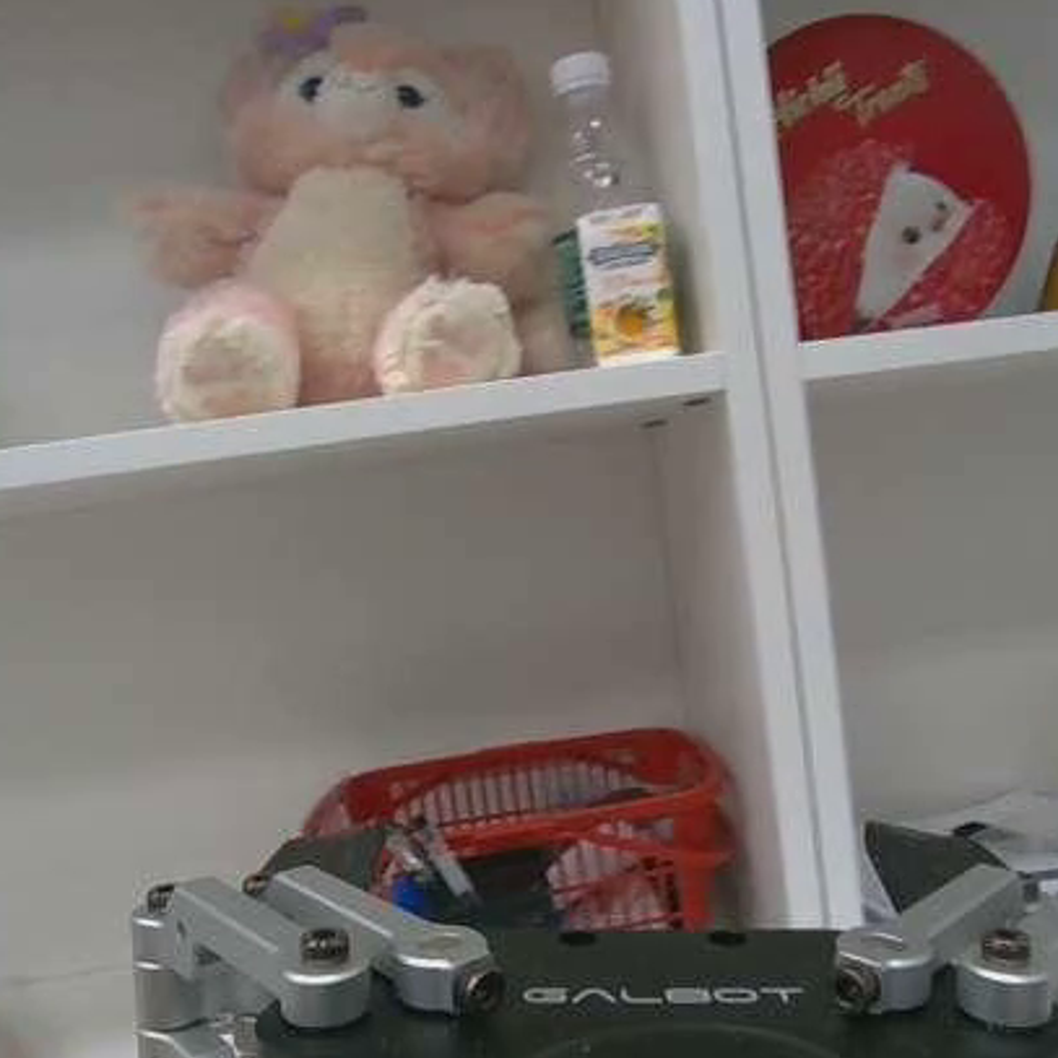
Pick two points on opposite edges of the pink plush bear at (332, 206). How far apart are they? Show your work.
Actual size ≈ 22.3 cm
Edge pixels: (149, 232), (515, 181)
Size in the image = √((515 − 149)² + (232 − 181)²) = 370 px
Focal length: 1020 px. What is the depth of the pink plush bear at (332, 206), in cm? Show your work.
Distance = focal length × actual size / size in the image = 1020 × 22.3 / 370 = 61.5 cm
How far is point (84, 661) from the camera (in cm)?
70.1
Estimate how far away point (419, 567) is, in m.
0.71
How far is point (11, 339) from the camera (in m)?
0.68
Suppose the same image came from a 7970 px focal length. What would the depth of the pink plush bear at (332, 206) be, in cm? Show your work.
Distance = focal length × actual size / size in the image = 7970 × 22.3 / 370 = 480.4 cm
